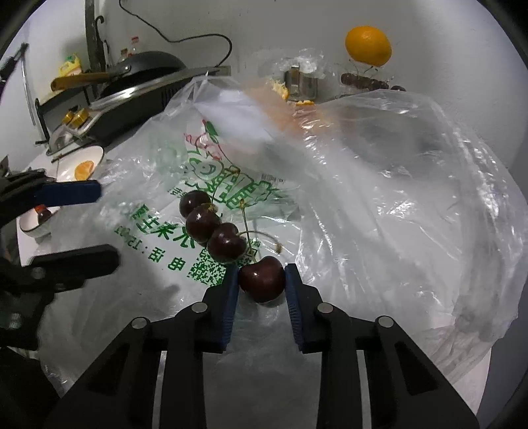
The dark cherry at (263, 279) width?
26 mm
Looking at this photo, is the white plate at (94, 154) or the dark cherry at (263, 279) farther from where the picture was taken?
the white plate
